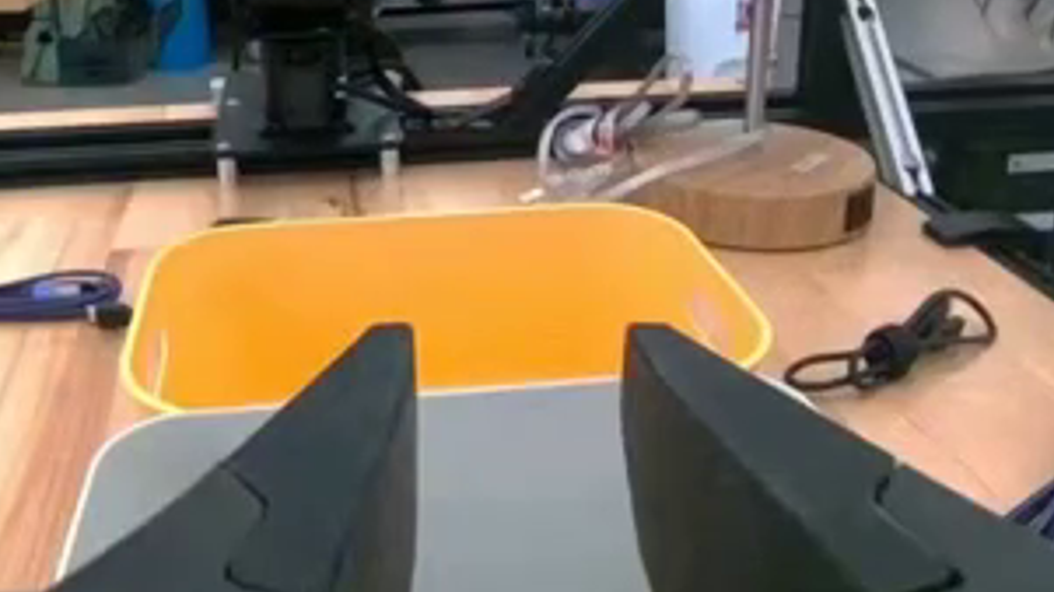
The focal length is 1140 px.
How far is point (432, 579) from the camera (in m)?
0.34
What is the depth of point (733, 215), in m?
0.62
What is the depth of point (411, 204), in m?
0.71
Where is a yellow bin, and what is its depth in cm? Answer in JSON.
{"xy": [519, 285], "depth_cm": 46.5}
